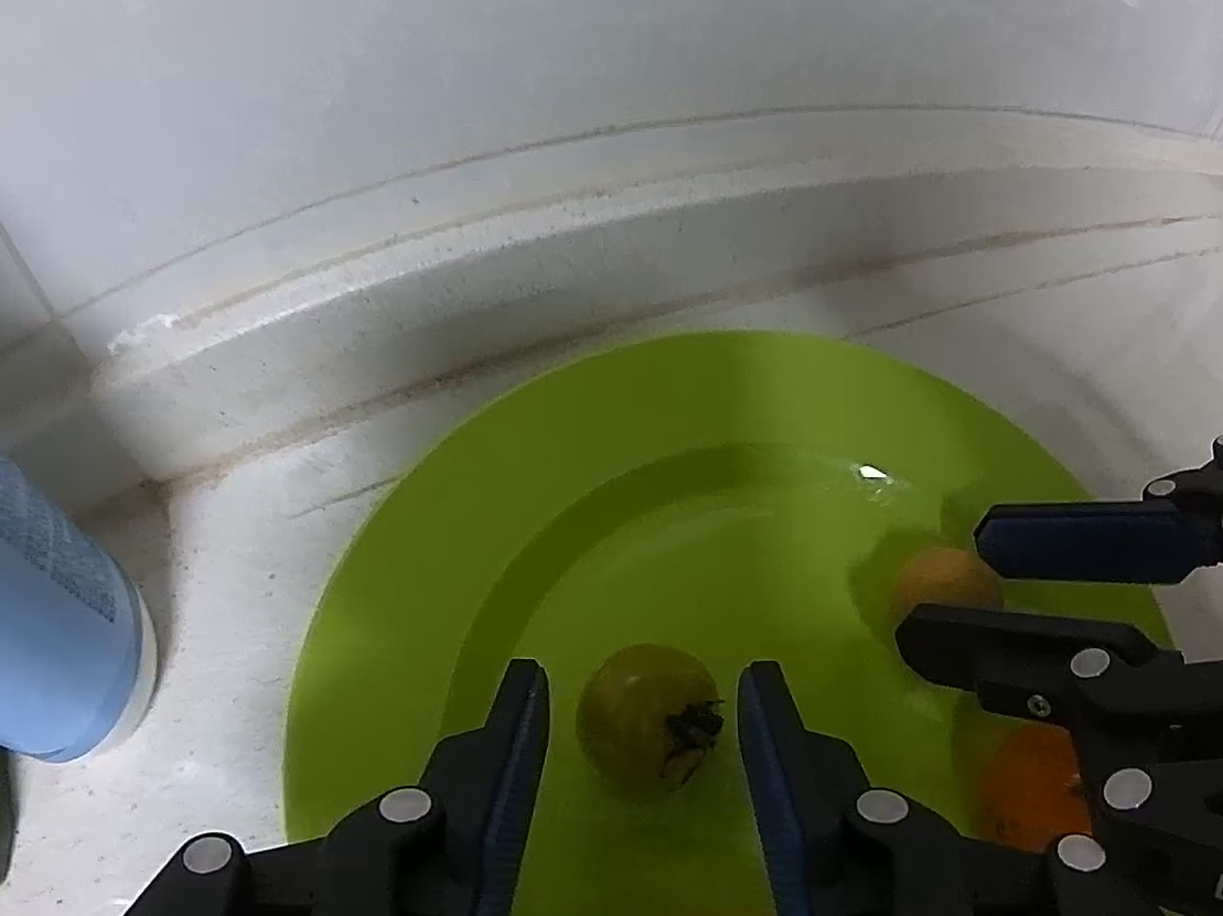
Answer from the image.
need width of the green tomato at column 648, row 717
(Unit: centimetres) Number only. 2.6
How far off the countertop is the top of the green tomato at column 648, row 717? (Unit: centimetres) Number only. 3.4
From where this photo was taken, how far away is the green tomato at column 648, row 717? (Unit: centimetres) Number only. 11.8
